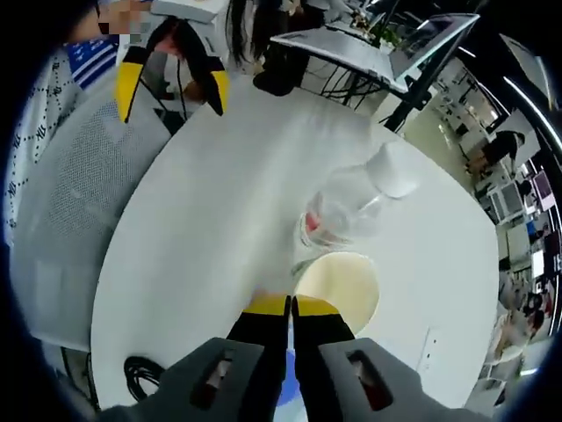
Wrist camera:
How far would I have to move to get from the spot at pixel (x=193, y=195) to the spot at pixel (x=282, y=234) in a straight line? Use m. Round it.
0.13 m
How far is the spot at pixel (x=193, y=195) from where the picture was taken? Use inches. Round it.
9 in
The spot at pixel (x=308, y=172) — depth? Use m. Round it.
0.29 m
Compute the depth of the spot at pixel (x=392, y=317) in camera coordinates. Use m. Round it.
0.23 m
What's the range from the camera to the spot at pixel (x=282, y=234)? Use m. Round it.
0.24 m
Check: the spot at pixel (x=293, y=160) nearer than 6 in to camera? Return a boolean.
false
